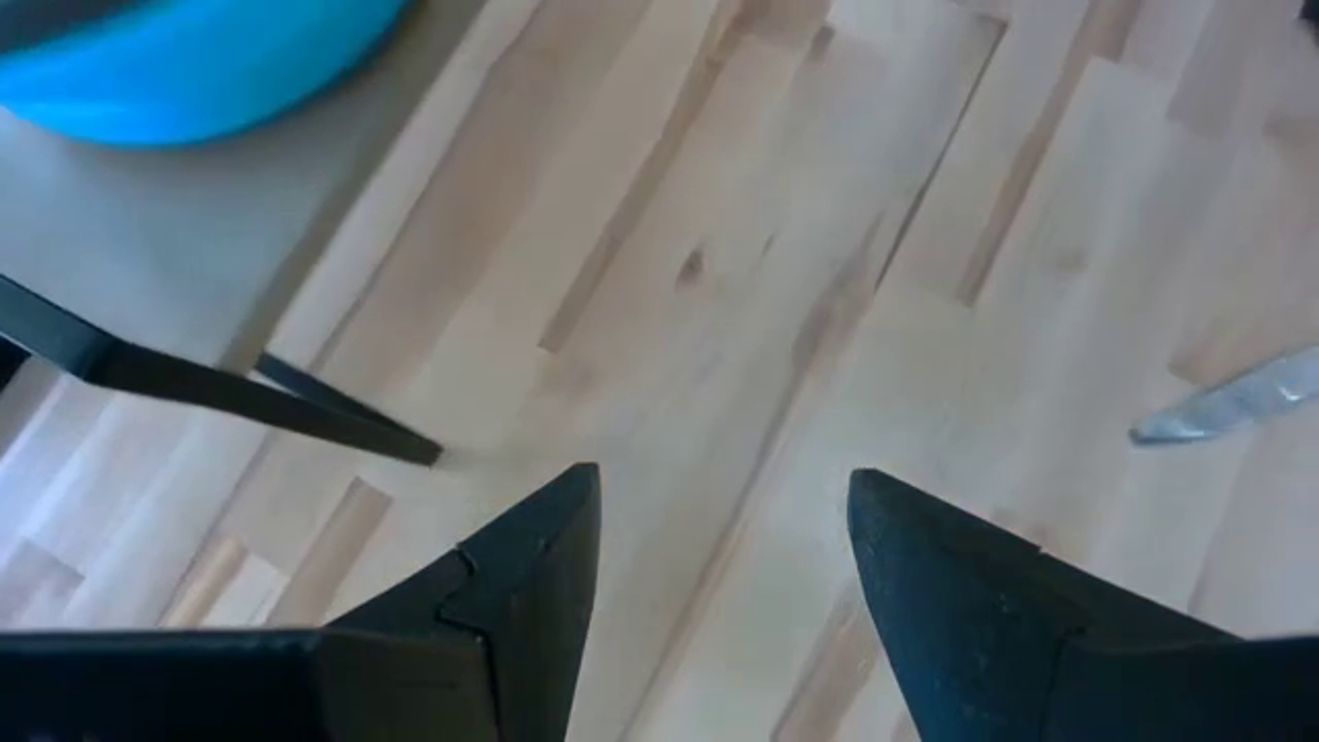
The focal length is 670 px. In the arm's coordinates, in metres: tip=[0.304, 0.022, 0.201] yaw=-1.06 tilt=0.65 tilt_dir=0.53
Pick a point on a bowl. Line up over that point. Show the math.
Bowl: pixel (196, 58)
Spot straight below the gripper: (694, 549)
Error right in the picture ≈ -0.112 m
Error up in the picture ≈ 0.094 m
Picture right, in the arm's axes = (cos(yaw), sin(yaw)) = (cos(-1.06), sin(-1.06)) = (0.489, -0.872)
Picture up, in the arm's axes = (-sin(yaw), cos(yaw)) = (0.872, 0.489)
Move = error right · picture right + error up · picture up = -0.112 · (0.489, -0.872) + 0.094 · (0.872, 0.489) = (0.027, 0.144) m
New position = tip + move = (0.304, 0.022) + (0.027, 0.144) = (0.331, 0.166) m
Distance to move = √(0.027² + 0.144²) = 0.147 m
Lined up to begin with (within 0.02 m)? 0.147 ≥ 0.02, so no
